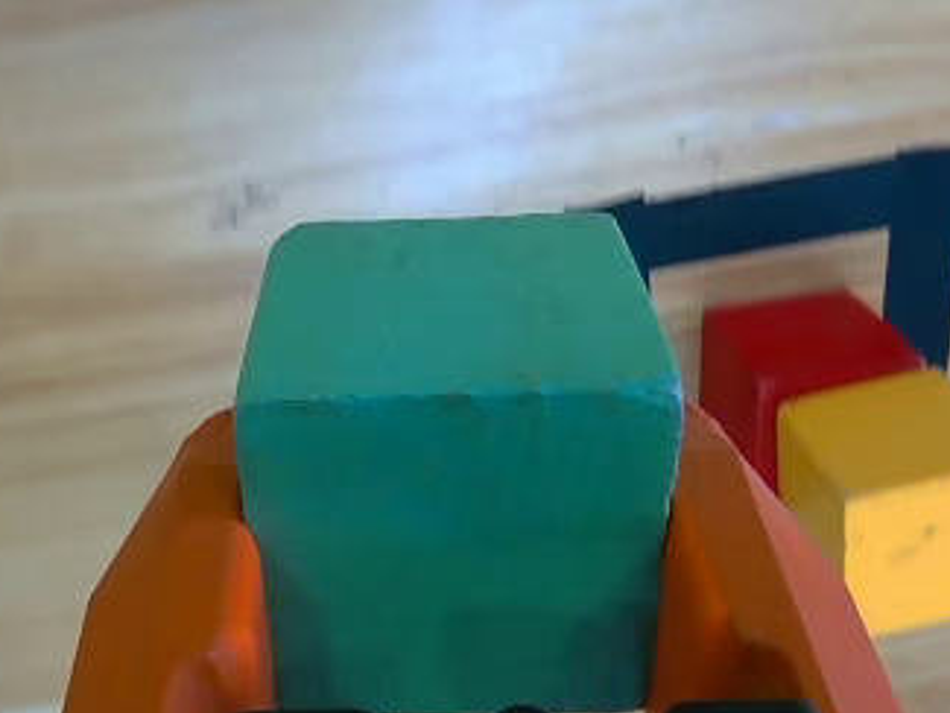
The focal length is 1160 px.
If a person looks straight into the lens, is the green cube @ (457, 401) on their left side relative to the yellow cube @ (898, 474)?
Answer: No.
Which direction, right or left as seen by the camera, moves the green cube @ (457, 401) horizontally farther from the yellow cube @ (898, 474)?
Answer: Left.
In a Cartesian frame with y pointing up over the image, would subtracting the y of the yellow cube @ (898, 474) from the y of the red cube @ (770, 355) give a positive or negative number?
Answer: Positive.
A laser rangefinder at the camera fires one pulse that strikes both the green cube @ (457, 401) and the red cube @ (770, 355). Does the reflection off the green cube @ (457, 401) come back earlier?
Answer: Yes.
